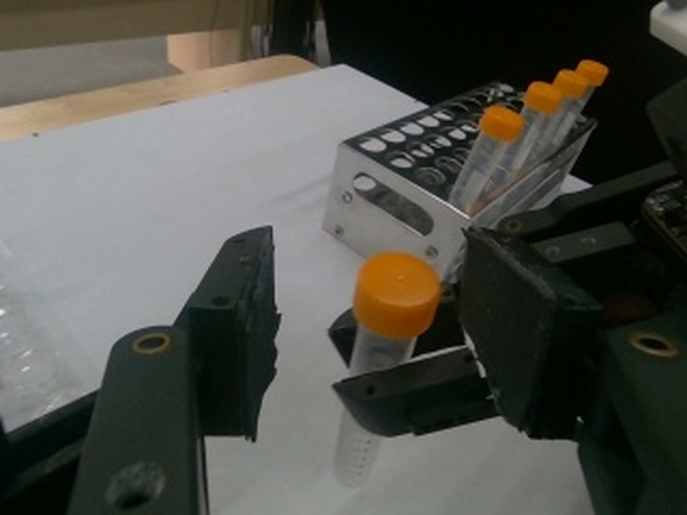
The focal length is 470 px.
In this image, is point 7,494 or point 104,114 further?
point 104,114

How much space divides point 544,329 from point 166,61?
8.347 feet

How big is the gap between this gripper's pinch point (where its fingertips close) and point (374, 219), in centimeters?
21.0

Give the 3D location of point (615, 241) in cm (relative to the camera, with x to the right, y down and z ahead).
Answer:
(7.7, -0.5, 13.5)

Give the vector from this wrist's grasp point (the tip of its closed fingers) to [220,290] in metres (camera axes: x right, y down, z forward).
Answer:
(-0.025, 0.004, -0.035)

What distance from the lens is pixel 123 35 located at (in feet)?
4.831

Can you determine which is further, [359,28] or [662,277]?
[359,28]

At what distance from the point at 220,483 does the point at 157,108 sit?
372 millimetres

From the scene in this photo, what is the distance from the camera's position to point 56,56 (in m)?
2.081

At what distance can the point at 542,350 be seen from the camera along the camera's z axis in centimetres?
7.4

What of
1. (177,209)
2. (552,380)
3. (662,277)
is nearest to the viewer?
(552,380)

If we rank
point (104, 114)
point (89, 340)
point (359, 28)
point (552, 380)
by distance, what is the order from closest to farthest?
point (552, 380)
point (89, 340)
point (104, 114)
point (359, 28)

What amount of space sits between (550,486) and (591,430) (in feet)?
0.656

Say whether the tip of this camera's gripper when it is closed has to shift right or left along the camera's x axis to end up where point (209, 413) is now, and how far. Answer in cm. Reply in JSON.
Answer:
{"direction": "left", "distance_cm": 2.7}

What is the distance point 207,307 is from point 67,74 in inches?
93.69

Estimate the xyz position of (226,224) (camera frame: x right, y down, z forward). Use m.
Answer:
(-0.087, -0.025, 0.341)

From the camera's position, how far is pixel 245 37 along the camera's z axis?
5.823ft

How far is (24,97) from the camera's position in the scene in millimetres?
1753

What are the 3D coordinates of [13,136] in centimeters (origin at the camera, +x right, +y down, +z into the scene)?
(-30.0, -11.1, 40.8)

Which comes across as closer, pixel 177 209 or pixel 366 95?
pixel 177 209

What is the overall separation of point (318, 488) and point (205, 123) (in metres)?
0.354

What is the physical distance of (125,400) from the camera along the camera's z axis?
0.058 metres

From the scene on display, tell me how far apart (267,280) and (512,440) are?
0.213 meters

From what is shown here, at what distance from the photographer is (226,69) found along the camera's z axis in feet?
1.978

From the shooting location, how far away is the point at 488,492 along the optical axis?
0.753 ft

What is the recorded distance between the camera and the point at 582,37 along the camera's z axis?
3.044 ft

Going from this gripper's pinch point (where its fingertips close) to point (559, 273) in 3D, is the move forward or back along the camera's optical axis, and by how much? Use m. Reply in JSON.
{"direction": "back", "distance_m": 0.032}
